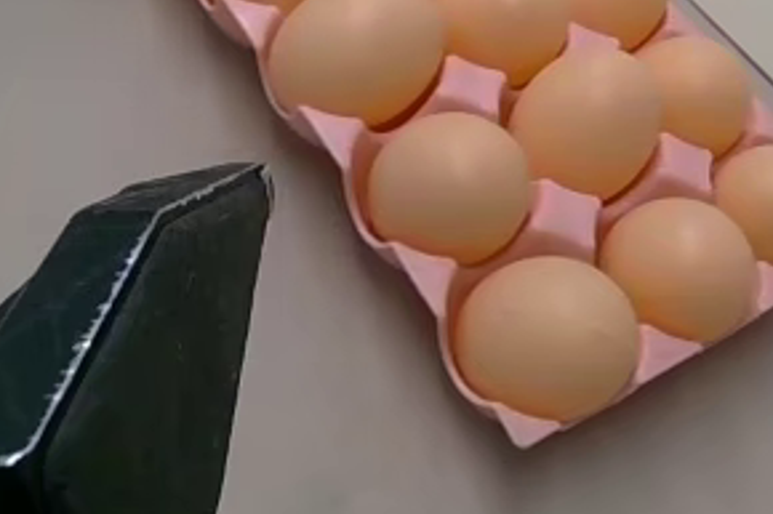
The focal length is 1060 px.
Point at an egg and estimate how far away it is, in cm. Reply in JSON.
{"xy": [547, 334], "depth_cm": 23.6}
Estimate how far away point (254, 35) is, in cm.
28.4
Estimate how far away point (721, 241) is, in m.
0.265
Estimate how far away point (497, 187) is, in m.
0.256
